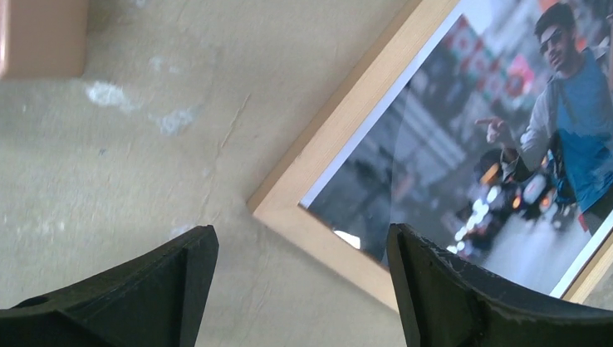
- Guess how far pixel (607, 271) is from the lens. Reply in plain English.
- Depth: 37.7 centimeters.
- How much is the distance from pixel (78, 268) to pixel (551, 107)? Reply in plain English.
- roughly 35.6 centimeters
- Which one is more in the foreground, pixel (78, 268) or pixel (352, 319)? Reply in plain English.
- Pixel (78, 268), by the look of it.
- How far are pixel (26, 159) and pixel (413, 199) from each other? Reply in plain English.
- Around 23.4 centimeters, point to point.
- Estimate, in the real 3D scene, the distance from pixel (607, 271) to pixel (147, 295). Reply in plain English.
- Looks like 47.7 centimeters.
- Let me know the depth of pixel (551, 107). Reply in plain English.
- Estimated at 28.1 centimeters.
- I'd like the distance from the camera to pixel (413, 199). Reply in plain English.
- It's 25.8 centimeters away.
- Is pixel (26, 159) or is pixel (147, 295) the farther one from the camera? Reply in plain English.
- Pixel (26, 159) is the farther one.
